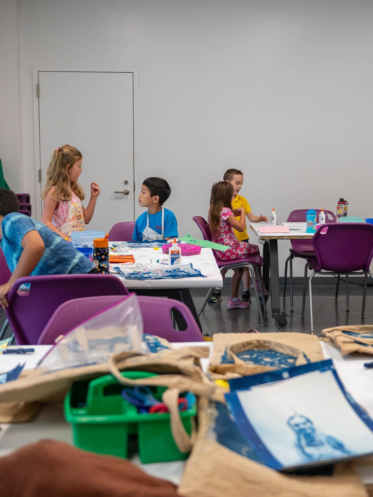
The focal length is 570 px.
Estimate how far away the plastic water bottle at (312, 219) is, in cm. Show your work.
Edges: (311, 209), (311, 233)
Real size: about 21.9 cm
Apparent size = 233 - 209 = 24 px
Depth = focal length * real size / apparent size = 570 * 21.9 / 24 = 520.1 cm
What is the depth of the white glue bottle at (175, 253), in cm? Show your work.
Edges: (174, 237), (174, 264)
Real size: about 14.5 cm
Apparent size = 264 - 237 = 27 px
Depth = focal length * real size / apparent size = 570 * 14.5 / 27 = 306.1 cm
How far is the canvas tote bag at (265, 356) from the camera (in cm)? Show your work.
Edges: (209, 358), (323, 356)
Real size: about 27.2 cm
Apparent size = sqrt((323 - 209)^2 + (358 - 356)^2) = 114 px
Depth = focal length * real size / apparent size = 570 * 27.2 / 114 = 136.0 cm
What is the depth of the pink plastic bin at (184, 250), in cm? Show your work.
Edges: (161, 248), (201, 250)
Real size: about 23.4 cm
Apparent size = sqrt((201 - 161)^2 + (250 - 248)^2) = 40 px
Depth = focal length * real size / apparent size = 570 * 23.4 / 40 = 333.4 cm
